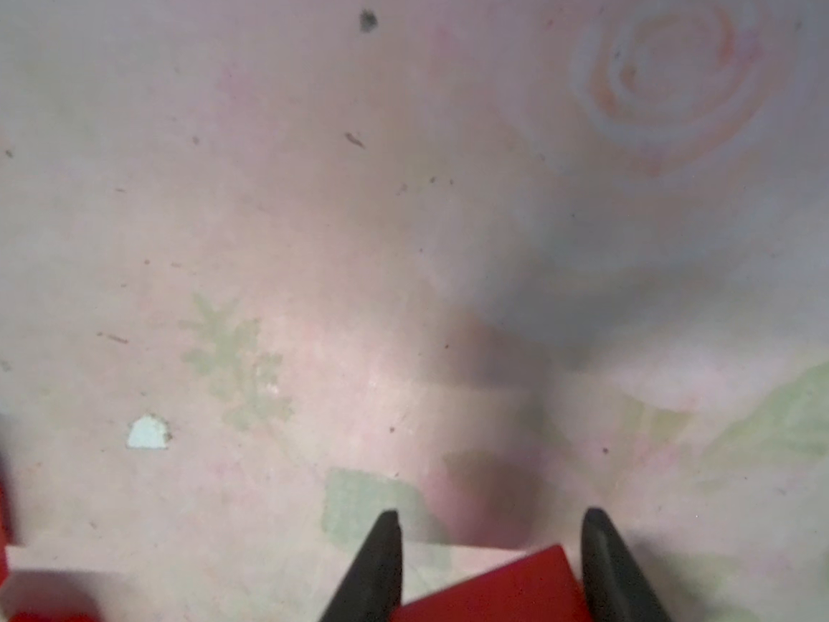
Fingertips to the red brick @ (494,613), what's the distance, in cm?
around 1.7 centimetres
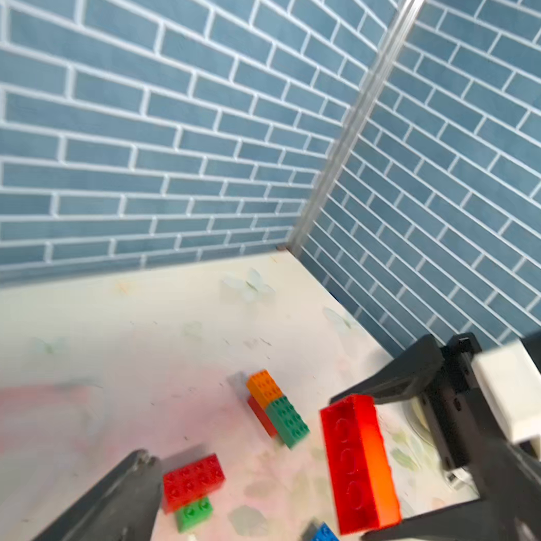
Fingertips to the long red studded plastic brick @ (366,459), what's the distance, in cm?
around 10.4 centimetres
